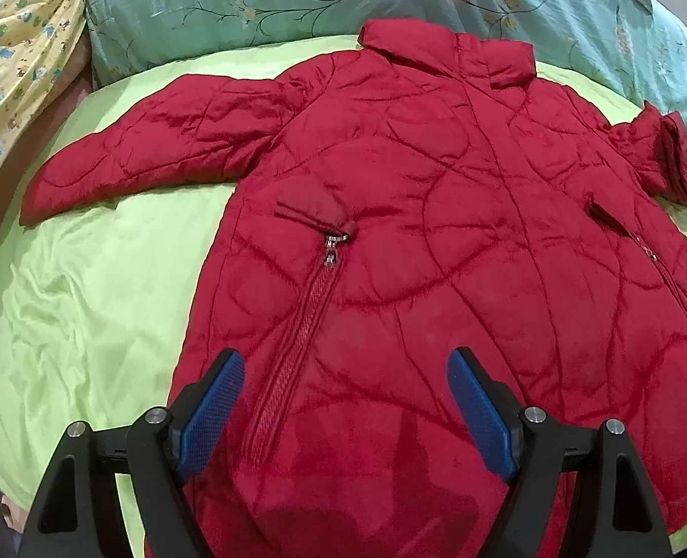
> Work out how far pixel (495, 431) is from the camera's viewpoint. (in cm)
6.9cm
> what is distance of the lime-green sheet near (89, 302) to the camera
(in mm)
187mm
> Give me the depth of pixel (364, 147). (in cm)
22.8cm
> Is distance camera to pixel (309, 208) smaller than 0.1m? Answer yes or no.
no
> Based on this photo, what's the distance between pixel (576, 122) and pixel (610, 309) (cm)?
28.8cm
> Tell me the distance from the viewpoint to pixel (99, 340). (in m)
0.169m
